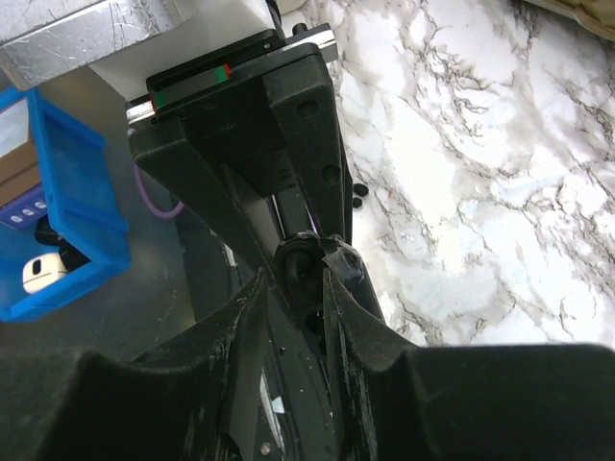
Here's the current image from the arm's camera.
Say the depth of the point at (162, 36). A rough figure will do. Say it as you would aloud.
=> twelve centimetres
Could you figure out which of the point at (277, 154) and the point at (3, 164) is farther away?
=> the point at (3, 164)
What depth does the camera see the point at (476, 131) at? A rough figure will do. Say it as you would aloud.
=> thirty-nine centimetres
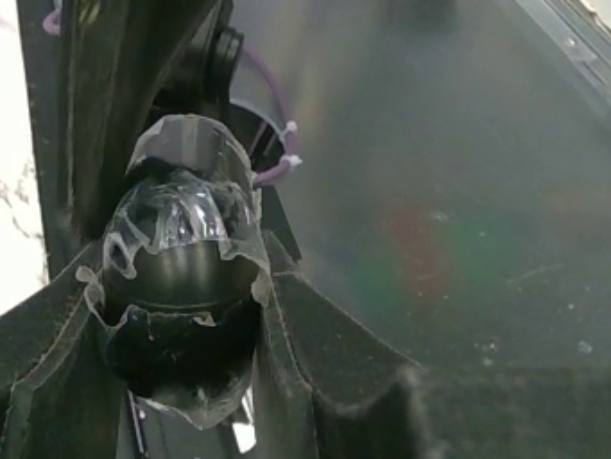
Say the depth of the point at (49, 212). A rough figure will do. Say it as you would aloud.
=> forty-three centimetres
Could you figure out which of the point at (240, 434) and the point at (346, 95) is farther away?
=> the point at (346, 95)
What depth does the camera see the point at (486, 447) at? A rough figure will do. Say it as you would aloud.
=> three centimetres
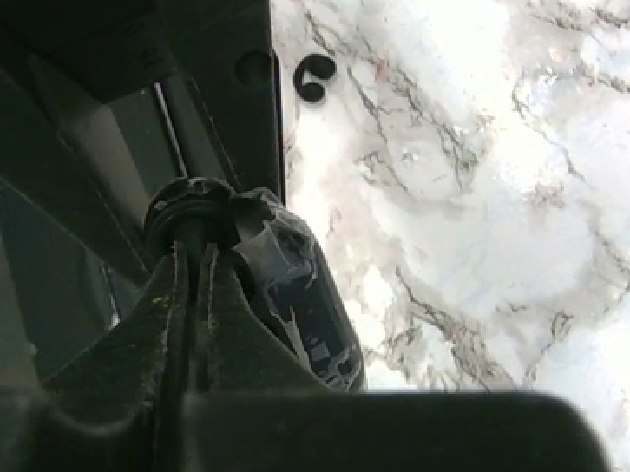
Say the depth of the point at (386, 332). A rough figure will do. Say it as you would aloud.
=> thirty-six centimetres
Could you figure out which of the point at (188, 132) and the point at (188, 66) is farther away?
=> the point at (188, 132)
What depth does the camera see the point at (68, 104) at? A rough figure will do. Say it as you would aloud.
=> fourteen centimetres
